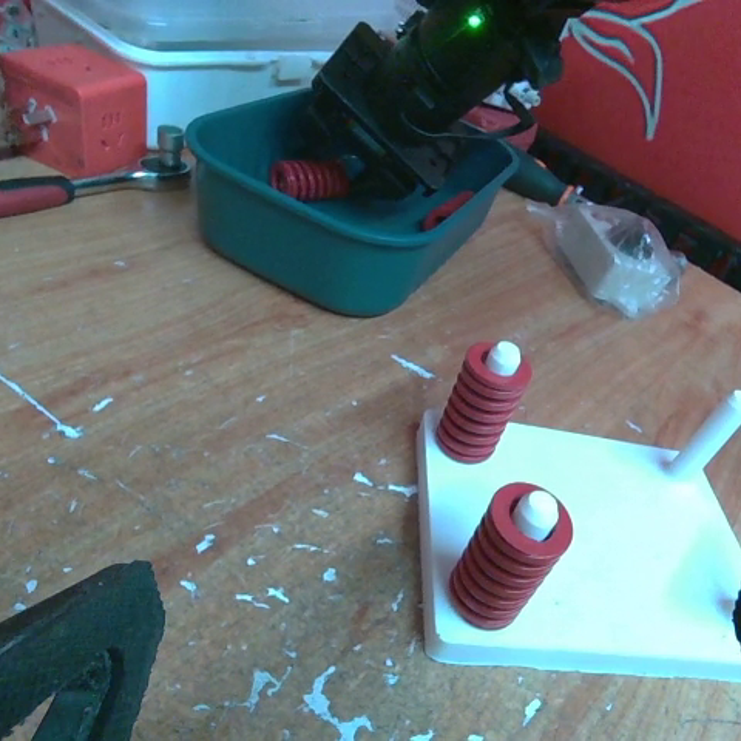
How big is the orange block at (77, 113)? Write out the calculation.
Actual size ~ 8.6 cm
Opposite edges: (69, 45), (86, 175)
Size in the image = sqrt((86 - 69)**2 + (175 - 45)**2) = 131 px
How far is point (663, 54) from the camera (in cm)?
63.1
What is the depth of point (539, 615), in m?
0.234
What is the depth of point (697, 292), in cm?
54.9
